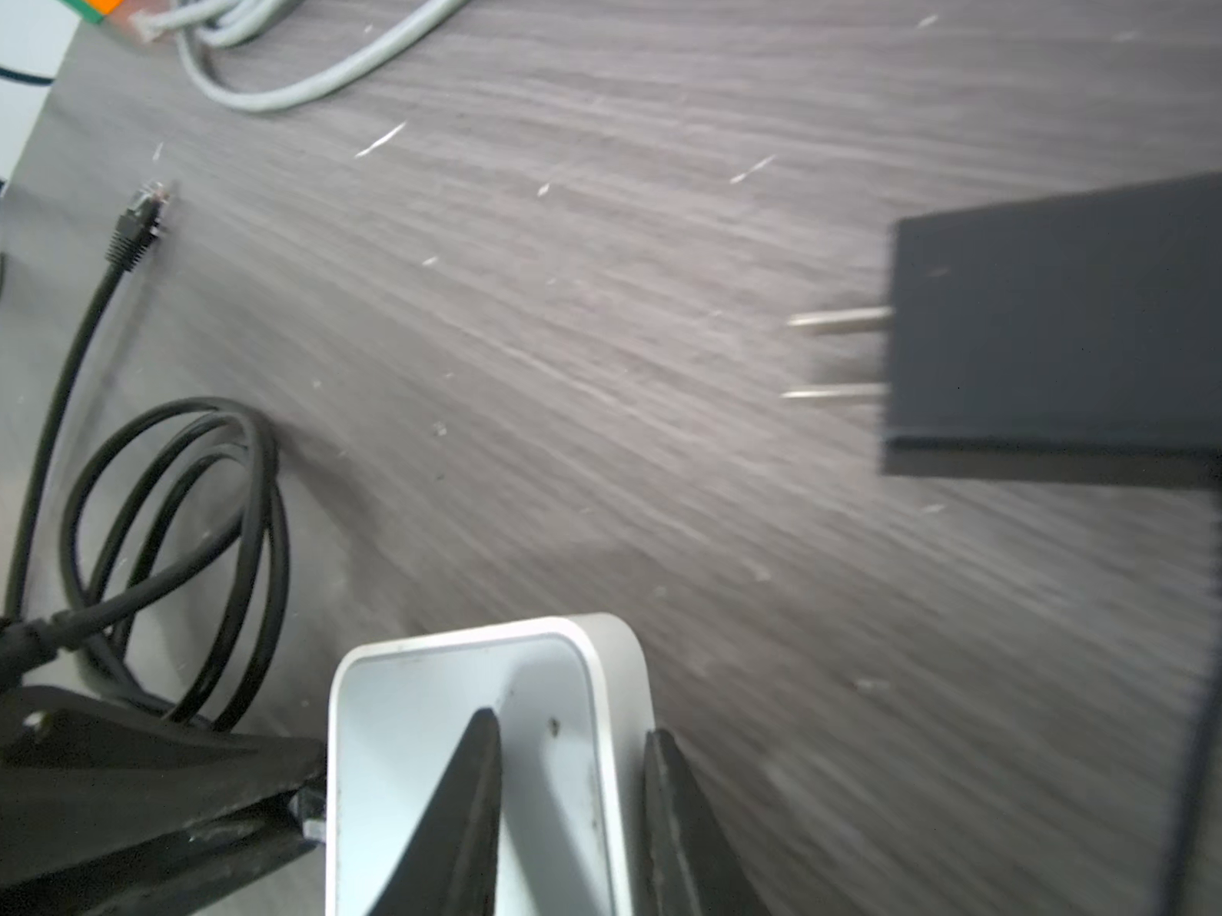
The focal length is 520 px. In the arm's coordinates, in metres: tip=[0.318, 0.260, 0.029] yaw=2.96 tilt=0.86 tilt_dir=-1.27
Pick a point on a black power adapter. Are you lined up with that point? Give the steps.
Black power adapter: pixel (1127, 329)
Going straight down, the gripper lands at: (581, 755)
Gap right in the image ≈ 0.083 m
Gap up in the image ≈ 0.056 m
Image right, in the arm's axes = (cos(yaw), sin(yaw)) = (cos(2.96), sin(2.96)) = (-0.984, 0.181)
Image up, in the arm's axes = (-sin(yaw), cos(yaw)) = (-0.181, -0.984)
Move = gap right * image right + gap up * image up = 0.083 * (-0.984, 0.181) + 0.056 * (-0.181, -0.984) = (-0.092, -0.040) m
Goal = tip + move = (0.318, 0.260) + (-0.092, -0.040) = (0.226, 0.220) m
Distance to move = sqrt((-0.092)^2 + (-0.040)^2) = 0.100 m
Lined up (within 0.02 m)? 0.100 >= 0.02, so no
